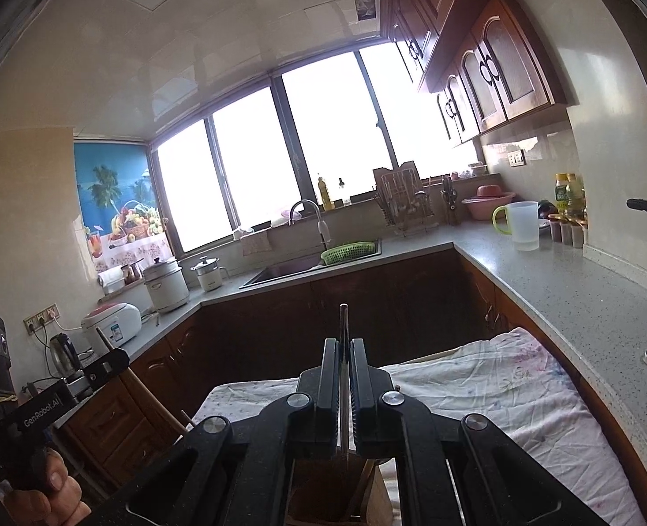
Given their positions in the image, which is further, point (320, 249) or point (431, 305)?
point (320, 249)

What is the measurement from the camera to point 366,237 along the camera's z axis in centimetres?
174.1

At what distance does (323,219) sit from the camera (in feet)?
5.744

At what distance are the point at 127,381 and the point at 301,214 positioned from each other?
4.824 ft

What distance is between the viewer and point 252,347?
1503 mm

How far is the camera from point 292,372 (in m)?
1.489

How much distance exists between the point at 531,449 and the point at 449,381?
0.715 feet

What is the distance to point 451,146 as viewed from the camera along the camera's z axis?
1536 mm

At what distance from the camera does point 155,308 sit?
58.48 inches

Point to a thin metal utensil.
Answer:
(344, 322)

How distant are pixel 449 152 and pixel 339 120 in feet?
2.676

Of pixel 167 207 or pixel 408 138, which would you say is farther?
pixel 167 207

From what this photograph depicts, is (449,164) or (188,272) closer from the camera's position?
(449,164)

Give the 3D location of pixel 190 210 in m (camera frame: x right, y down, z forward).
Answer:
(-1.193, -0.478, 2.195)

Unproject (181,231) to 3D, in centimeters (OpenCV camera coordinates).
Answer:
(-132.4, -29.9, 226.9)

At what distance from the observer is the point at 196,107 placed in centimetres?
189.8

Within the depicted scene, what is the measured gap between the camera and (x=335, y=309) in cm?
134.6

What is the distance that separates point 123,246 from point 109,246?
136 millimetres
